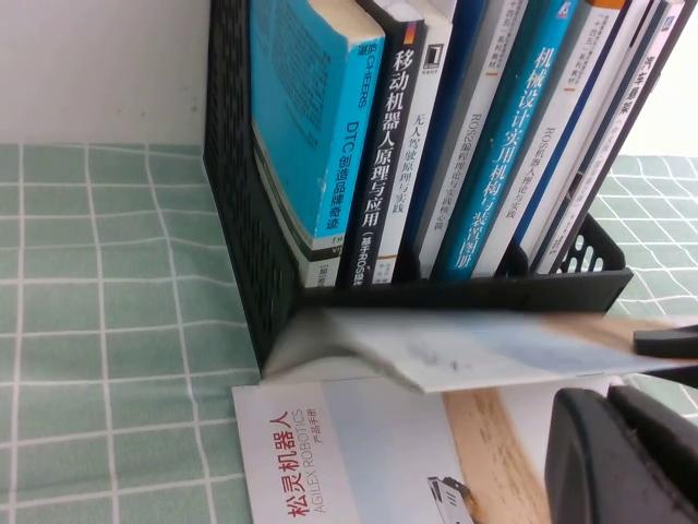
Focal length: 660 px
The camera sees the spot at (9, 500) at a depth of 348 mm.
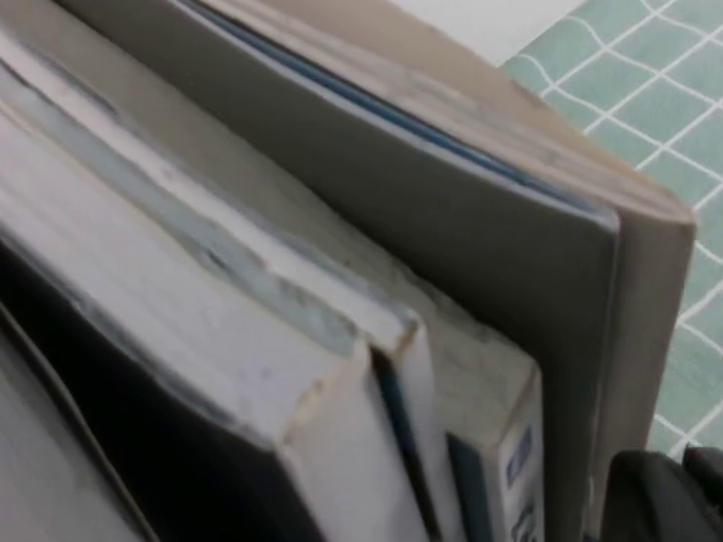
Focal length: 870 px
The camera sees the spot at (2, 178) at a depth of 99 mm.
